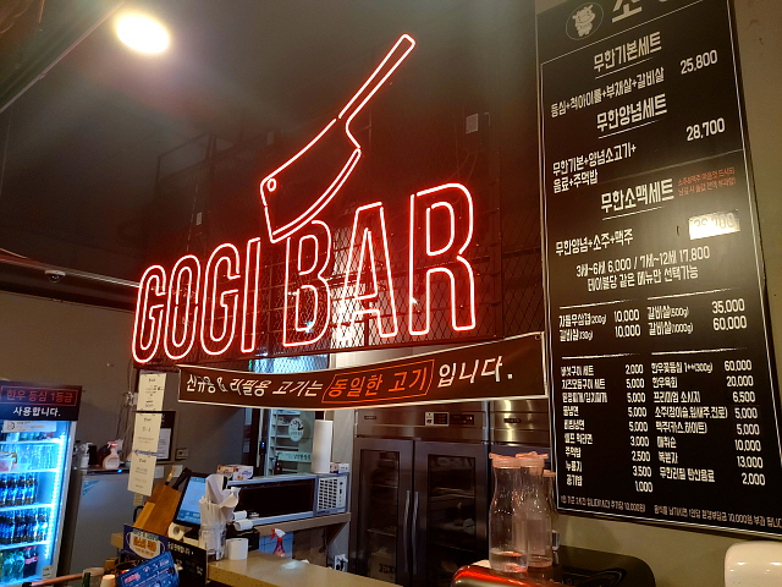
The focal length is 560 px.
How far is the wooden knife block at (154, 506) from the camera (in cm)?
293.9
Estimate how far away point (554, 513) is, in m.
1.51
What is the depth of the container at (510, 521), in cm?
135.3
